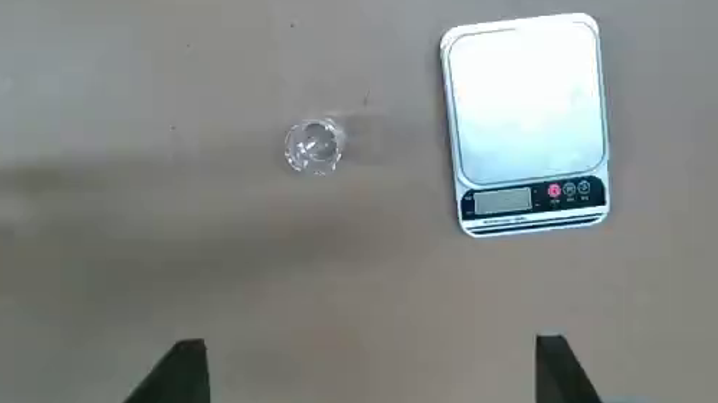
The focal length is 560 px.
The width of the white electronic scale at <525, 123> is 0.15m.
